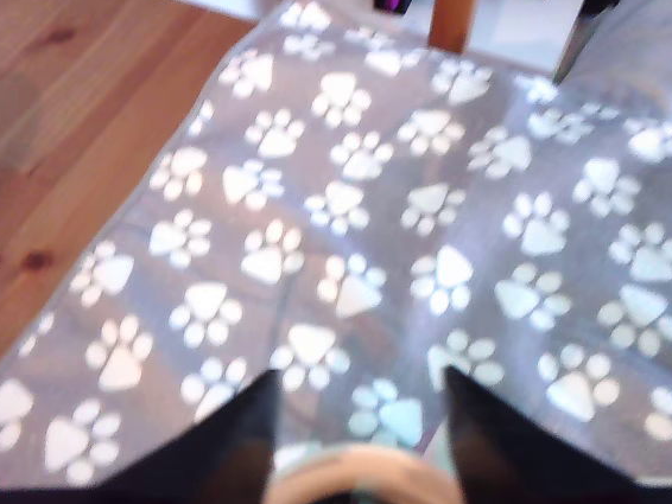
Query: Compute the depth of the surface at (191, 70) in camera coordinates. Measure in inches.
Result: ~13.2 inches
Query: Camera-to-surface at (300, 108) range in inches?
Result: ~12.3 inches
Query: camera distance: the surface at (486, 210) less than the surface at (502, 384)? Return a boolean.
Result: False
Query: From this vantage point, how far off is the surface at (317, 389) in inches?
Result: ~9.2 inches
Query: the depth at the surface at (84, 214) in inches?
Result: ~11.3 inches
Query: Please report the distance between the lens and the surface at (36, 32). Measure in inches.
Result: ~14.2 inches
